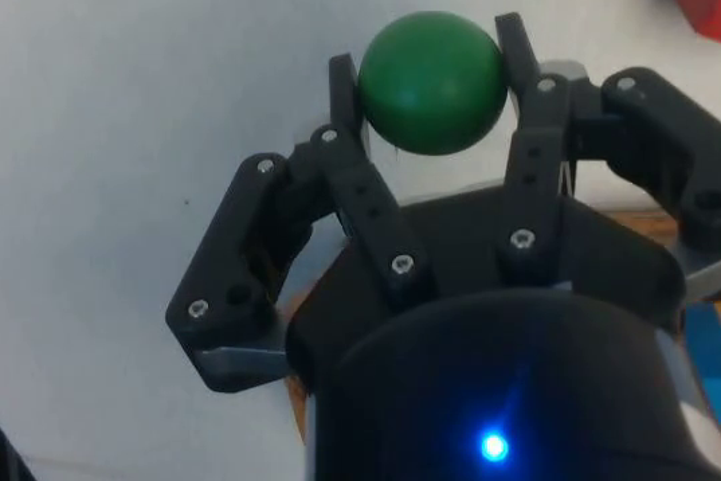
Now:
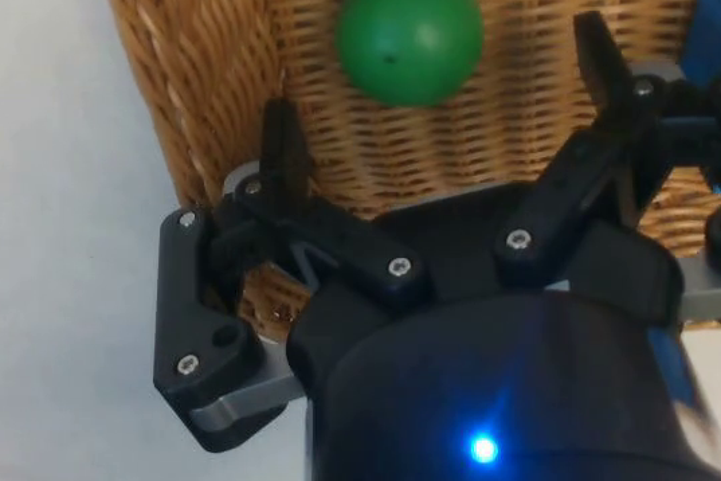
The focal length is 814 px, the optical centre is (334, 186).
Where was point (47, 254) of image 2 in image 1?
[190, 421]
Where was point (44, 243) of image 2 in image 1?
[189, 415]
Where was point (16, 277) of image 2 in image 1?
[167, 434]
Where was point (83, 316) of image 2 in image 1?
[209, 457]
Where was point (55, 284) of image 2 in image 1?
[193, 438]
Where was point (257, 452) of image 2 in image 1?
out of view
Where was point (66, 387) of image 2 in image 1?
out of view
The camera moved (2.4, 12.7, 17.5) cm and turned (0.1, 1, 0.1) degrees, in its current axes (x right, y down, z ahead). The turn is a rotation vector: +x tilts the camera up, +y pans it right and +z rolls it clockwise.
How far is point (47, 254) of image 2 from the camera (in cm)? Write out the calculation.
Match in image 1: (190, 421)
Lens distortion: small
With the camera's turn undone = (190, 421) rotated by (-0.1, -1, -0.1) degrees = (176, 424)
Parallax in y = 424 - 254 = 170 px
Pixels from centre = 424 - 186 = 238 px
Depth = (focal length * move down - pixels from centre * move ahead) / parallax = (814 * 12.7 - 238 * 17.5) / 170 = (10337.8 - 4165) / 170 = 6172.8 / 170 = 36.3 cm
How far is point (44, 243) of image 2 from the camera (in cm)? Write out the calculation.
Match in image 1: (189, 415)
Lens distortion: small
With the camera's turn undone = (189, 415) rotated by (-0.1, -1, -0.1) degrees = (175, 418)
Parallax in y = 418 - 243 = 175 px
Pixels from centre = 418 - 186 = 232 px
Depth = (focal length * move down - pixels from centre * move ahead) / parallax = (814 * 12.7 - 232 * 17.5) / 175 = (10337.8 - 4060) / 175 = 6277.8 / 175 = 35.9 cm
